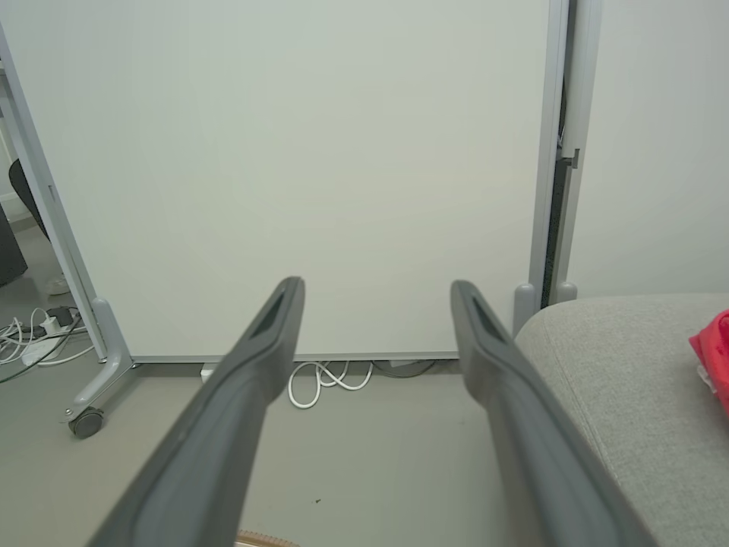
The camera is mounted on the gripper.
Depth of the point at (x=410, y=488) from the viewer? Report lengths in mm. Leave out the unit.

633

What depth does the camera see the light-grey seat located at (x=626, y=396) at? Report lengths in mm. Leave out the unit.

307

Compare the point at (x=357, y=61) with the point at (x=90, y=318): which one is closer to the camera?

point at (x=357, y=61)

